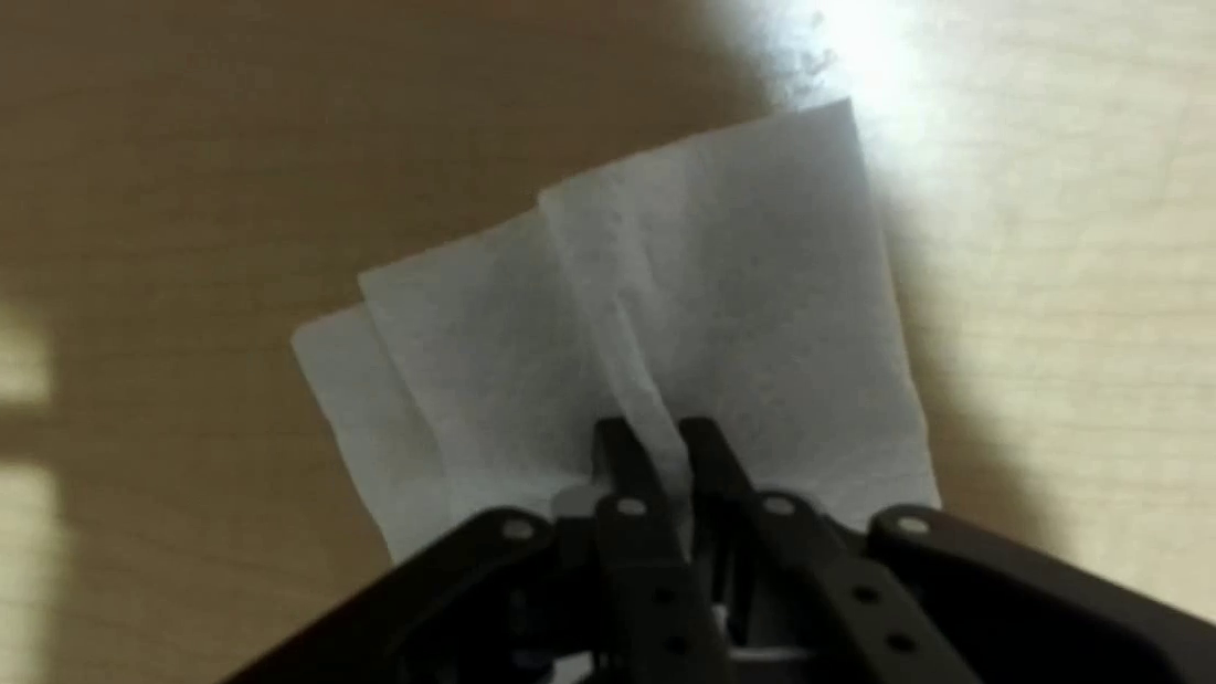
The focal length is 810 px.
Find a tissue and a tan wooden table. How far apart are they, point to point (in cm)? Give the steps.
Tissue: at (776, 333), depth ≈ 16.5 cm
Tan wooden table: at (1075, 277), depth ≈ 16.9 cm
Gap in the image plane ≈ 6.4 cm
Depth gap = 16.9 - 16.5 = 0.4 cm
Total distance = √(gap in the image plane² + depth gap²) = √(6.4² + 0.4²) = 6.4 cm
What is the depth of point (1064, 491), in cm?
17.4
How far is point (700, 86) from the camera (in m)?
0.17
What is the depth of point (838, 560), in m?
0.11
